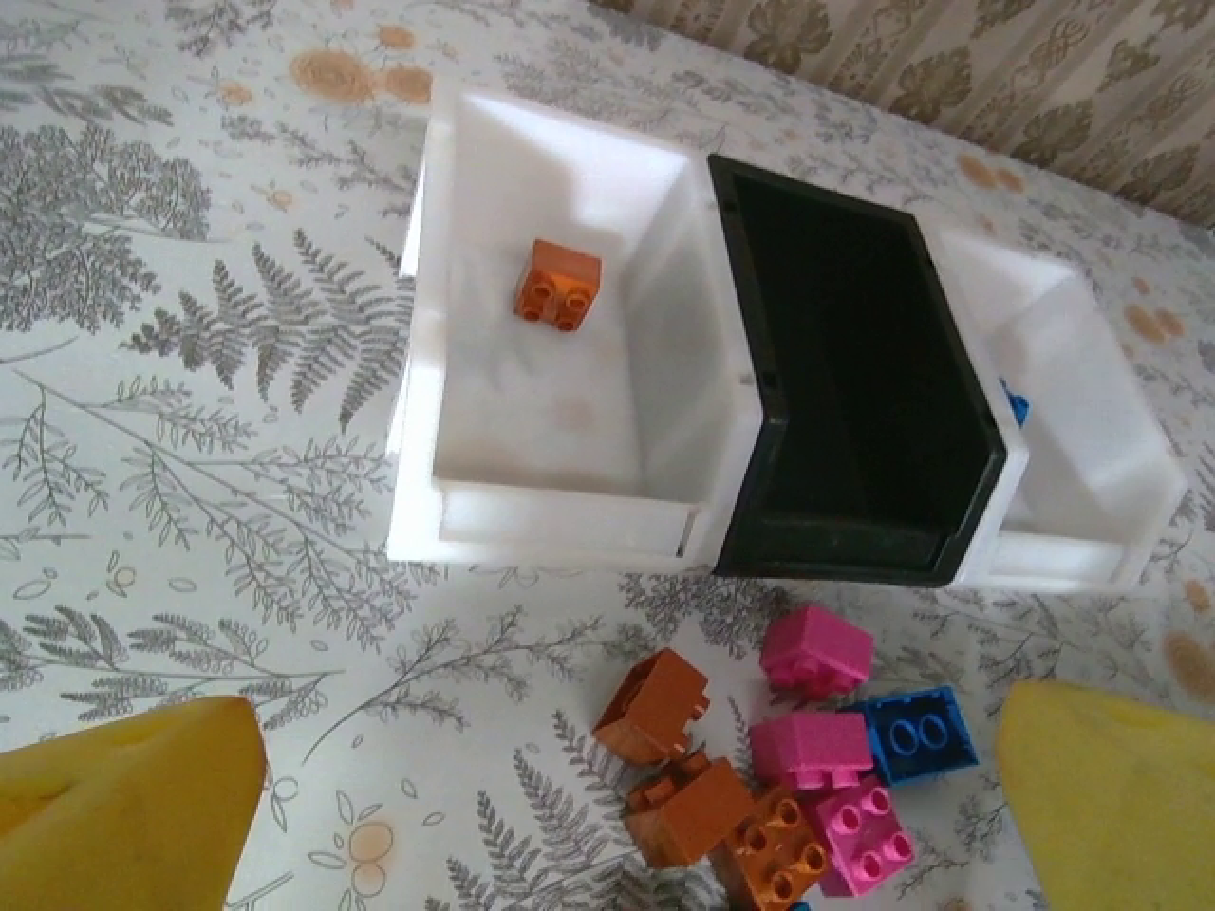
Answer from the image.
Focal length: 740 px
Q1. If I exchange the positions of the blocky orange-brown lego at column 659, row 697 and the blue brick at column 917, row 729, which way does the blocky orange-brown lego at column 659, row 697 travel in this photo, left or right?
A1. right

Q2. From the camera's angle, does the blue brick at column 917, row 729 head right if it's pushed away from the orange-brown brick at column 697, row 798?
A2. yes

